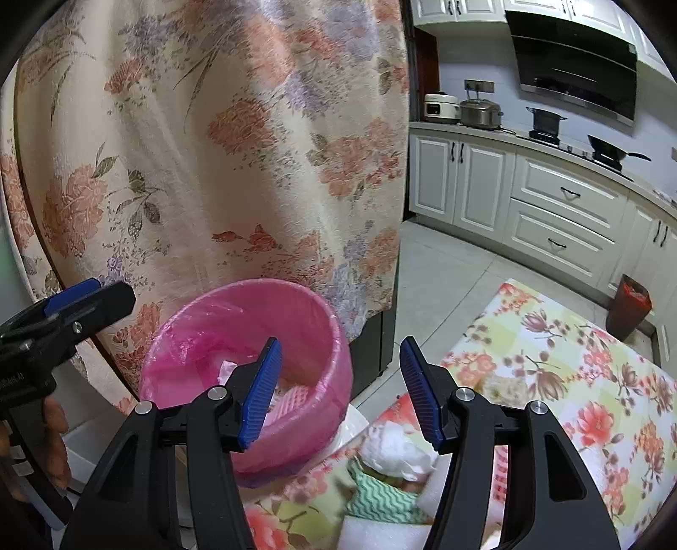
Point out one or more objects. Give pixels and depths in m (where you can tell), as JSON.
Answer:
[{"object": "green-white zigzag wrapper", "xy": [377, 495], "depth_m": 0.159}, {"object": "pink bag", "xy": [334, 339], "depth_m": 0.256}, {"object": "small red floor bin", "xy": [631, 309]}, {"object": "white tissue wad", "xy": [398, 449], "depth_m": 0.186}, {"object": "floral curtain", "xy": [212, 148], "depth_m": 0.263}, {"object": "floral cloth", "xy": [571, 381]}]

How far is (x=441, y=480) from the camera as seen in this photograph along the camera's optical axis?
0.497ft

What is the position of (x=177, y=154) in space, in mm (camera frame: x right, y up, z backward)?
(-195, 150, -241)

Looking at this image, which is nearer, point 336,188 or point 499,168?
point 336,188

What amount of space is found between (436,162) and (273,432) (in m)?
1.792

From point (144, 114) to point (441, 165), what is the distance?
5.617 ft

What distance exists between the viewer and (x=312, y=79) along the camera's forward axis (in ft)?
0.976

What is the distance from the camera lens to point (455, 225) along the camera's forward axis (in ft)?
5.512

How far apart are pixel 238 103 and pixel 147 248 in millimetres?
207

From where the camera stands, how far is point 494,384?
234 mm

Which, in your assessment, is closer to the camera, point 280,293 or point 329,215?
point 280,293

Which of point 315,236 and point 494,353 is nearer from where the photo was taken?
point 494,353

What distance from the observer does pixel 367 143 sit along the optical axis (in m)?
0.419

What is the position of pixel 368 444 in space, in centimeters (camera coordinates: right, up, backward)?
(2.6, -14.8, -20.0)

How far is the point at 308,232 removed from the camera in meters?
0.370

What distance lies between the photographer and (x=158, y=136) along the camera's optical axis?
0.701 feet

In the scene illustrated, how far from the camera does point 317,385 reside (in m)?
0.210

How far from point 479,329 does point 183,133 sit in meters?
0.470
